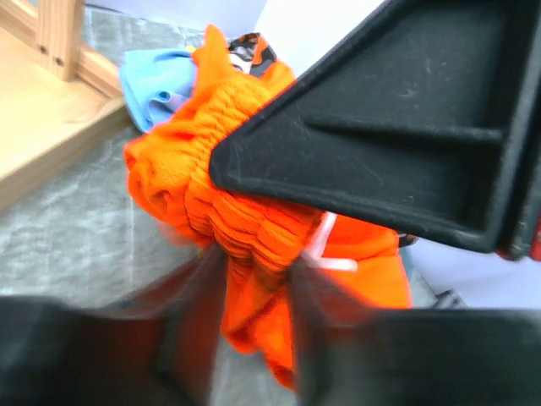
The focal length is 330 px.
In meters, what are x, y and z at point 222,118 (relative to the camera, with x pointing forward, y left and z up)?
(0.130, 0.018, 0.034)

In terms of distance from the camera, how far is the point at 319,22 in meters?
0.667

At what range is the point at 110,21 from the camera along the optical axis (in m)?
0.560

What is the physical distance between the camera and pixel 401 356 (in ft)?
0.100

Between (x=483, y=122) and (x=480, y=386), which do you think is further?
(x=483, y=122)

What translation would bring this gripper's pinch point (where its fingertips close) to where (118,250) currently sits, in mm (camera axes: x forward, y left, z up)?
(194, 151, -30)

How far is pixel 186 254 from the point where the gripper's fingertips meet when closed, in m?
0.252

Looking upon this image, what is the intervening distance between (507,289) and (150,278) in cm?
56.8

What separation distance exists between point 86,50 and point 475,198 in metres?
0.480

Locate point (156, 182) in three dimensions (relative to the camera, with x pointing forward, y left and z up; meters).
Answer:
(0.124, 0.042, 0.009)

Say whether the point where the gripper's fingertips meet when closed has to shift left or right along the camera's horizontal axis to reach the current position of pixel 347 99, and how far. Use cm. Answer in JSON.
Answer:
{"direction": "right", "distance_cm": 2.7}

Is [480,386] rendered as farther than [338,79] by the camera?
No

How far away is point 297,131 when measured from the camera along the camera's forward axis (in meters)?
0.094

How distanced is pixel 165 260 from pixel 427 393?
361 mm

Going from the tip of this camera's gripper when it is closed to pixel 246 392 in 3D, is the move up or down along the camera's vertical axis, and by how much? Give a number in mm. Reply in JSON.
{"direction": "down", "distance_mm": 169}

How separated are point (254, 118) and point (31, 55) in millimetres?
476

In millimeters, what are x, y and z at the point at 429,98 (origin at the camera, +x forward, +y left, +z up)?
(80, -39, 26)

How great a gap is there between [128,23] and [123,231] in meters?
0.428

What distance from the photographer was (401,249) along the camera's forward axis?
0.459 metres

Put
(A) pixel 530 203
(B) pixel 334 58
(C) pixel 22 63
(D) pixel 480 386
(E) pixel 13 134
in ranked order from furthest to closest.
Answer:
(C) pixel 22 63, (E) pixel 13 134, (B) pixel 334 58, (A) pixel 530 203, (D) pixel 480 386

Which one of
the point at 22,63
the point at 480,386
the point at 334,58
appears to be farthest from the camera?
the point at 22,63

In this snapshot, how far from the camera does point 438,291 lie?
0.614m

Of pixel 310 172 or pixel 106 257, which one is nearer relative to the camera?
pixel 310 172

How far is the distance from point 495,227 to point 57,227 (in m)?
0.364

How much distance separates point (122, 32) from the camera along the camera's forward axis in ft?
1.835

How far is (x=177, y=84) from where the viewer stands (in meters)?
0.375

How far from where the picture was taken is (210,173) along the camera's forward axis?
106 mm
